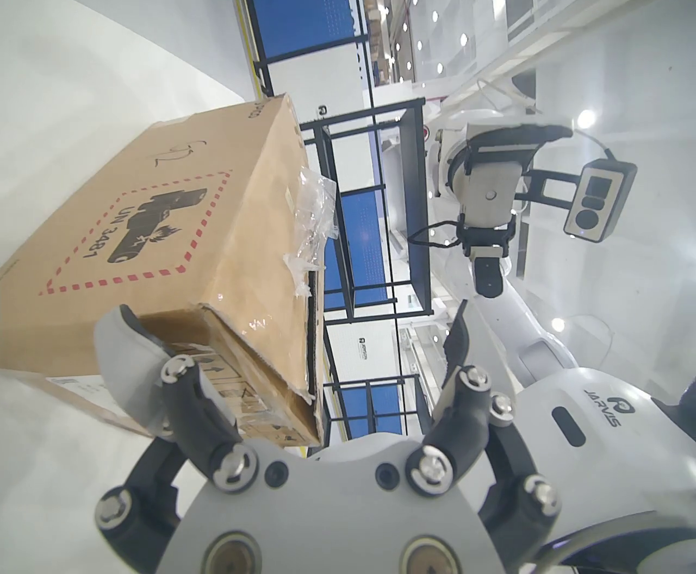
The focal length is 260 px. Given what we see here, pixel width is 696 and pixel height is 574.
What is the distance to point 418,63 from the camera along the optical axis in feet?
15.144

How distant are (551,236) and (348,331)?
357.4cm

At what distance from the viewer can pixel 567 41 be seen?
116.40 inches

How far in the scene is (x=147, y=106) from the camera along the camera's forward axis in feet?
0.924

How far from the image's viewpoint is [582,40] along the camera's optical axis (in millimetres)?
2800

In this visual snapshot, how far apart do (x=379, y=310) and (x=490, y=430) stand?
3464 millimetres

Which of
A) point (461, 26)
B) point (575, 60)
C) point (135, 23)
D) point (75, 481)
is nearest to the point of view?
point (75, 481)

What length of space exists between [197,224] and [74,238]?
82mm

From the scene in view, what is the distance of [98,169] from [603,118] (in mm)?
4899

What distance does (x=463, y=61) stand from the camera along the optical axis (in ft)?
13.584

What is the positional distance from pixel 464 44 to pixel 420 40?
0.908 meters

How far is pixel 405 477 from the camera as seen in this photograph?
0.180ft

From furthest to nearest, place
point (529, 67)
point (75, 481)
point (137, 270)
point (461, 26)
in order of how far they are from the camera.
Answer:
point (461, 26), point (529, 67), point (75, 481), point (137, 270)

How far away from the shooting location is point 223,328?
0.107 meters

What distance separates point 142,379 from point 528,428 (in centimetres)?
53.3

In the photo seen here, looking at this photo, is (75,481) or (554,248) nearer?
(75,481)

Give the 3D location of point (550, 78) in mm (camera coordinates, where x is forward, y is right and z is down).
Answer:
(3408, 3132, -3062)

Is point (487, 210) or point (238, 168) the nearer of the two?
point (238, 168)

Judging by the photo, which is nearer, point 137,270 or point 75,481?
point 137,270

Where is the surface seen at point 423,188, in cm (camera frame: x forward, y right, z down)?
(91.5, 32.3, -36.5)

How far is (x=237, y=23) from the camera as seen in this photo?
2.143m

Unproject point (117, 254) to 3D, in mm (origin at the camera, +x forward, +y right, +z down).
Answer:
(127, -108, -18)

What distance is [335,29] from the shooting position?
2.318 m
